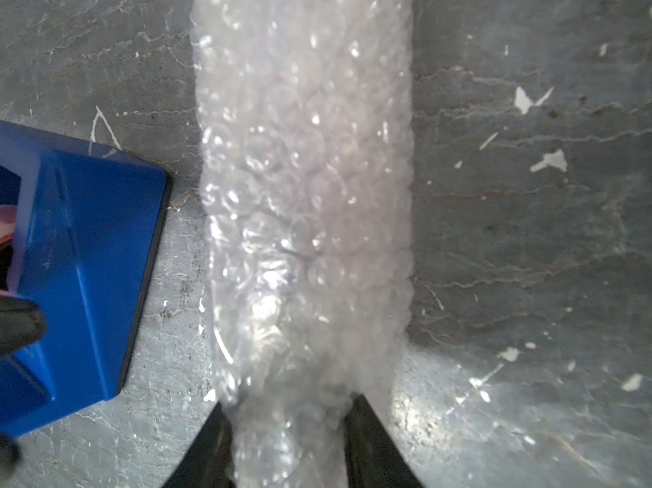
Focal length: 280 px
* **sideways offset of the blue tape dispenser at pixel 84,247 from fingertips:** 104 millimeters left
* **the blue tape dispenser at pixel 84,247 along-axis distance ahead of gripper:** 56 millimeters
